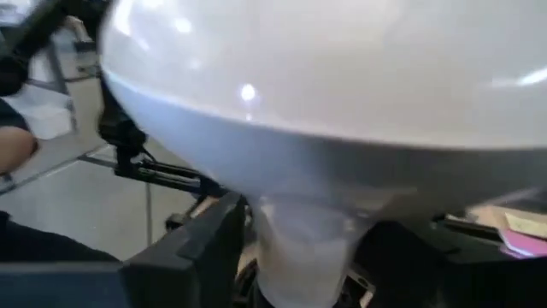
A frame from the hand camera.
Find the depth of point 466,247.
Roughly 2.4 inches.
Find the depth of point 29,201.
Roughly 77.2 inches.
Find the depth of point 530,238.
Roughly 19.1 inches.
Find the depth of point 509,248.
Roughly 18.5 inches.
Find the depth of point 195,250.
Roughly 2.4 inches.
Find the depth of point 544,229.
Roughly 22.0 inches.
